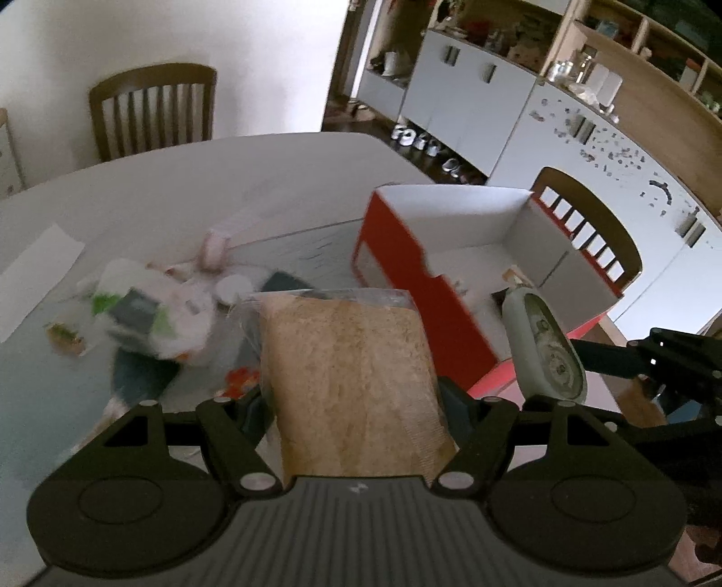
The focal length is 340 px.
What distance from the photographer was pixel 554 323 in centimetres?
17.4

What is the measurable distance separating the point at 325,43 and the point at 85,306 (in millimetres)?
1270

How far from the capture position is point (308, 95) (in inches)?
47.07

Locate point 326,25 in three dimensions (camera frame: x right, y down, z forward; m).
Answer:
(-0.119, -1.046, 0.968)

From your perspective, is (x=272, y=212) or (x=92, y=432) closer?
(x=92, y=432)

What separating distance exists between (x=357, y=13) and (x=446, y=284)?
10.372 feet

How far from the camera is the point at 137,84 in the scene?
2.449 feet

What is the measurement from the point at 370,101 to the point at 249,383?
10.021 ft

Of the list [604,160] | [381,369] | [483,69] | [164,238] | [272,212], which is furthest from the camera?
[483,69]

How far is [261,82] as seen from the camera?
1.045m

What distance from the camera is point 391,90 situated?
7.918 feet

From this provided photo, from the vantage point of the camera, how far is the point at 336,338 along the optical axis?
0.136m

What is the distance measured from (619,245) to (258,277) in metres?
0.927

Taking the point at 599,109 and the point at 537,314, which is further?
the point at 599,109

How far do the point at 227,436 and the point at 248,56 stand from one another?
51.11 inches

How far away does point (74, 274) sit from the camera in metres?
0.294

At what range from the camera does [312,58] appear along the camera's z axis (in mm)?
1066

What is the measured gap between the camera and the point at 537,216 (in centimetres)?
43.6

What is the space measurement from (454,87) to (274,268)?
2.261m

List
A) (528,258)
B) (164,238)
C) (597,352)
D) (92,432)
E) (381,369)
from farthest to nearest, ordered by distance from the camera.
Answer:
(528,258) → (164,238) → (92,432) → (597,352) → (381,369)

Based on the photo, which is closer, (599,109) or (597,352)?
(597,352)

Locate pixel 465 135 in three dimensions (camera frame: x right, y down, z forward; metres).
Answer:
(0.737, -1.135, 2.038)

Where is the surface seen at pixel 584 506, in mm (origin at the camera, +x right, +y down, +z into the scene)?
(41, 37, 42)
